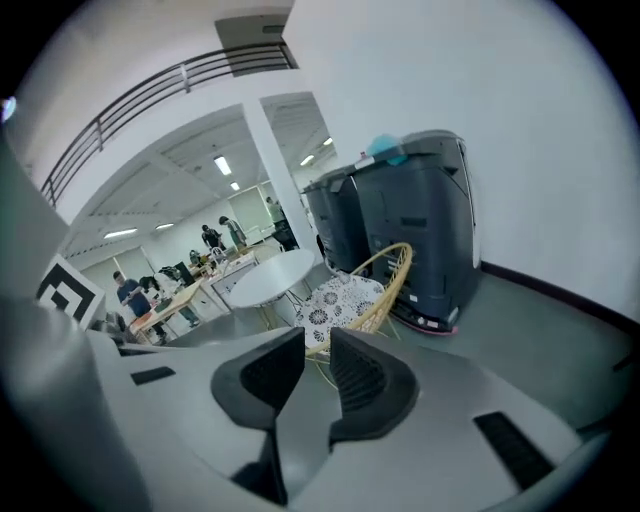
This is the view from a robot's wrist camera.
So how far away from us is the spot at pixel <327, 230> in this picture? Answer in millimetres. 1400 mm
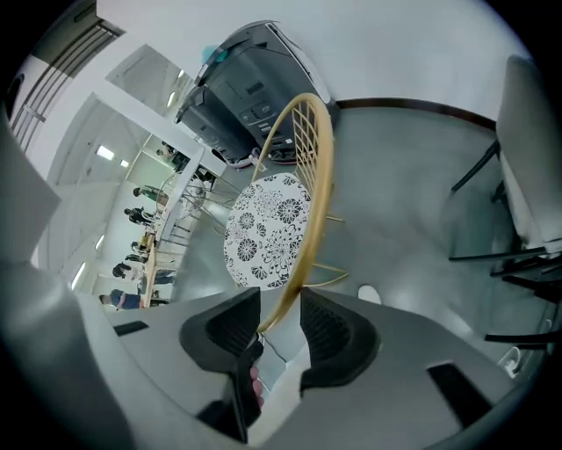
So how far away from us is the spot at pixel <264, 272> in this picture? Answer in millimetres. 377 mm
